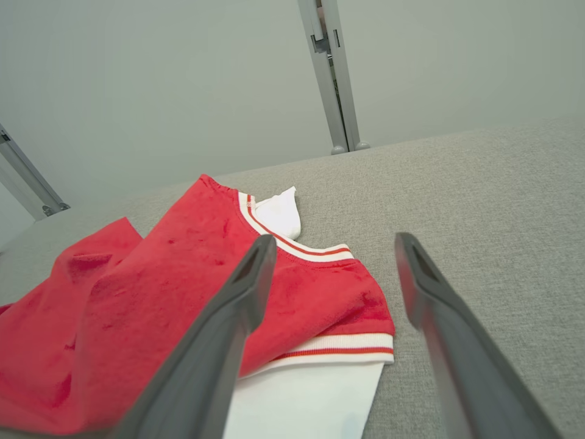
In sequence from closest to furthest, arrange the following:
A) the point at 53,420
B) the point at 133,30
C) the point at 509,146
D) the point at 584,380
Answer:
1. the point at 584,380
2. the point at 53,420
3. the point at 509,146
4. the point at 133,30

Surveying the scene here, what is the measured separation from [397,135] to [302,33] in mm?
326

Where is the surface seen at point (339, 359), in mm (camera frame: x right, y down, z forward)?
(29, 86, 183)

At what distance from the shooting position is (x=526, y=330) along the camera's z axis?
163 mm

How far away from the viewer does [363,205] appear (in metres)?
0.303

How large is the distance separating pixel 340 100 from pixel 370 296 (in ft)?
2.113

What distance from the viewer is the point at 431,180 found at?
0.308 m

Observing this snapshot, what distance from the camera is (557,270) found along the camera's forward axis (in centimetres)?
18.3

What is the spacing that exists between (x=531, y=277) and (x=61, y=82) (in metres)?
1.079

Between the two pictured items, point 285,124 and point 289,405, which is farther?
point 285,124

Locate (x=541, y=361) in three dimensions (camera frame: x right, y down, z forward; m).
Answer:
(0.136, 0.078, 0.148)

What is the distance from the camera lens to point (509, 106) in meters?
0.653

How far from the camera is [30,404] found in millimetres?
216

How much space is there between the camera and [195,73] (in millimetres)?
755

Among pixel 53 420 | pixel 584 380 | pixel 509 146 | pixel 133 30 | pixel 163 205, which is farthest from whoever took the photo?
pixel 133 30

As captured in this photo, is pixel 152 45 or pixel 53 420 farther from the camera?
pixel 152 45

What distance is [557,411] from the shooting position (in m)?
0.130

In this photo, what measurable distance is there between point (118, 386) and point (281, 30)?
0.711 meters

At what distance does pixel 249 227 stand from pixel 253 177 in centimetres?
18.4

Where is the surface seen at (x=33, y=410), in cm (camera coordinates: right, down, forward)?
(-17.5, 12.9, 21.2)

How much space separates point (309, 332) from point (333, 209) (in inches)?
5.91

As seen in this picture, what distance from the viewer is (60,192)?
1.069 m

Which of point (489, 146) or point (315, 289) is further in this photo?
point (489, 146)
